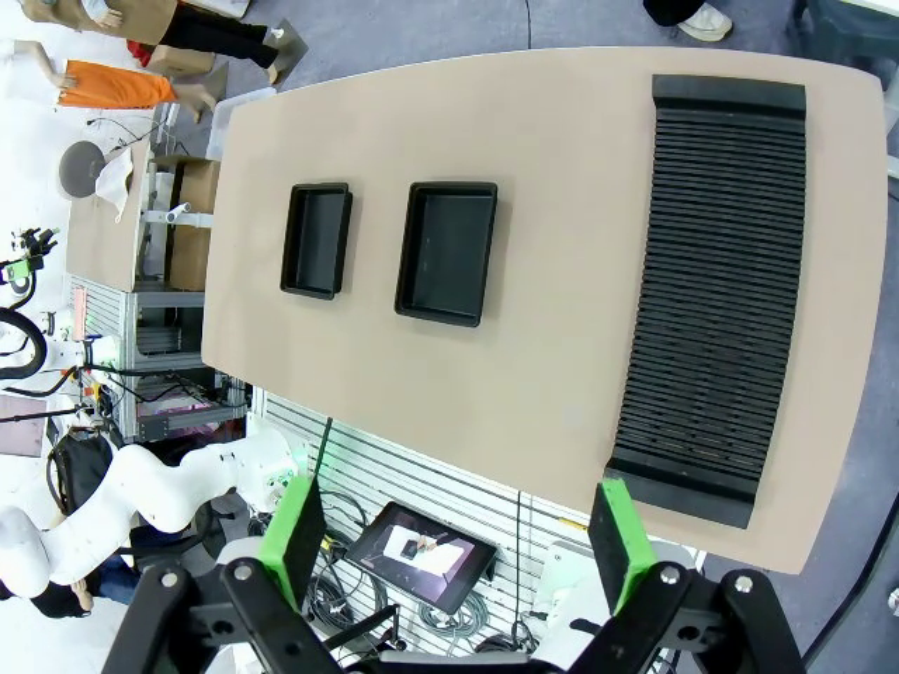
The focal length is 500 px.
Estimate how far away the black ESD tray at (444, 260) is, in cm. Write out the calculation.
Actual size ≈ 19.1 cm
Opposite edges: (436, 321), (455, 183)
Size in the image = √((455 - 436)² + (321 - 183)²) = 139 px
Distance from the camera = focal length × actual size / size in the image = 500 × 19.1 / 139 = 68.7 cm
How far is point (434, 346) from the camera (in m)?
0.718
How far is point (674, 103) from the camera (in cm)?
47.8
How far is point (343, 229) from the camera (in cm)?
77.5
